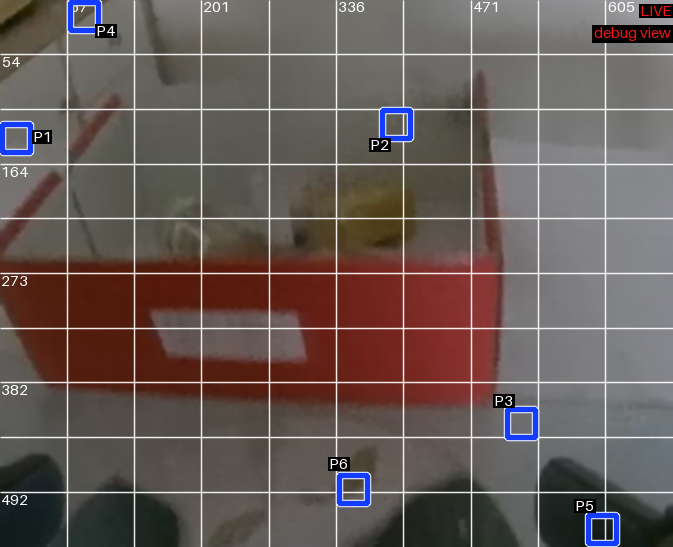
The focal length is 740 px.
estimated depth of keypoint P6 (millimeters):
351
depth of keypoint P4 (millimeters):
1039
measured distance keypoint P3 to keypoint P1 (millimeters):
792
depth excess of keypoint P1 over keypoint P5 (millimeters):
798
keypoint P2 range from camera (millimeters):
502
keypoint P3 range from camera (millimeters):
371
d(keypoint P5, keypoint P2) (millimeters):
421
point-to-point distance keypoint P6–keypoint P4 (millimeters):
942
